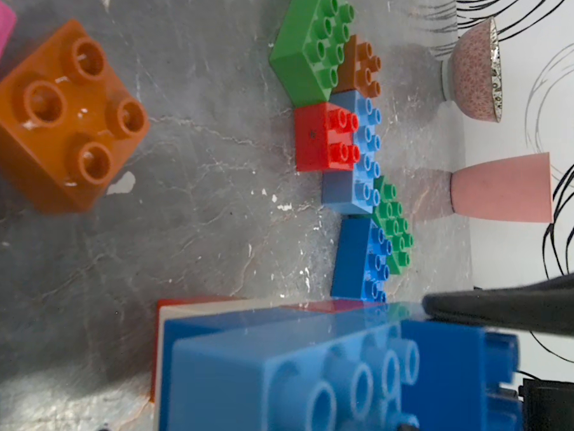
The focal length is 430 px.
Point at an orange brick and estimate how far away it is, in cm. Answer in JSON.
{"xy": [59, 128], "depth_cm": 9.7}
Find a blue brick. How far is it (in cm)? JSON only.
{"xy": [287, 412], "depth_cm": 6.1}
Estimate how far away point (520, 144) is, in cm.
64.7
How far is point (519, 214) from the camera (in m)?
0.503
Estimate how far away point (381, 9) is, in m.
0.352
